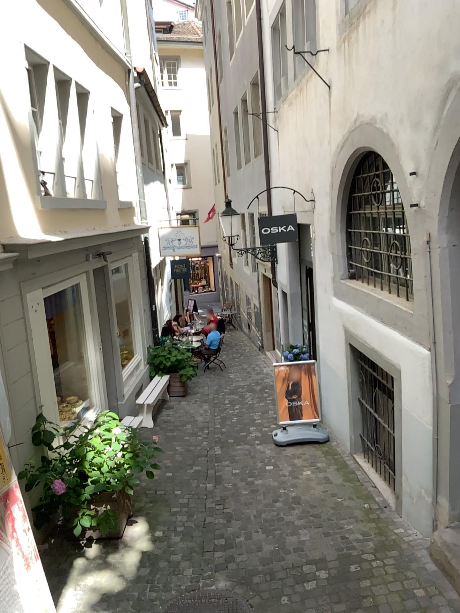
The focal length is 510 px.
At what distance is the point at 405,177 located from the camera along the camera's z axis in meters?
4.03

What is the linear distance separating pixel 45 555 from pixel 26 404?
1.36 m

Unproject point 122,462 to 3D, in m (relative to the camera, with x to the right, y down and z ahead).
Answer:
(-1.04, 1.51, 4.92)

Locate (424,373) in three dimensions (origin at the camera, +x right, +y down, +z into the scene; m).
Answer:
(1.60, 0.57, 4.26)

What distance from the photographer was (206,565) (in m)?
4.50

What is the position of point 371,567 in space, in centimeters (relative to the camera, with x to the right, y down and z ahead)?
(114, 213, 416)

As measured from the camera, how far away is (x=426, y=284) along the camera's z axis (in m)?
4.09

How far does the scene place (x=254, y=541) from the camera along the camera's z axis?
475cm

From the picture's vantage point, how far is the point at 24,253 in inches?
189

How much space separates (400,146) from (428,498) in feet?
9.66

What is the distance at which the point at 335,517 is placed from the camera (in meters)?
4.98

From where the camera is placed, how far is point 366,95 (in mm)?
4676

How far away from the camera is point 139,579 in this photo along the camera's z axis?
14.2ft

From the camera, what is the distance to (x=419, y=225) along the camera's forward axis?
398 cm

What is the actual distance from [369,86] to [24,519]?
4.32 meters

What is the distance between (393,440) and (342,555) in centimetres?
115
